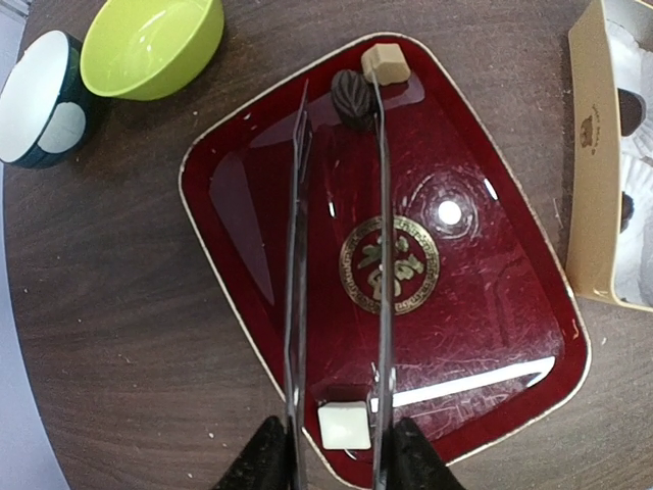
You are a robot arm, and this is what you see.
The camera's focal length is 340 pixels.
Which side of the red tray at (486,306) would you tap to send it away from the middle of the picture, right or left?
Answer: left
To set a cup down as far from the red tray at (486,306) as possible, which side of the image should it go on, left or right?
Answer: left
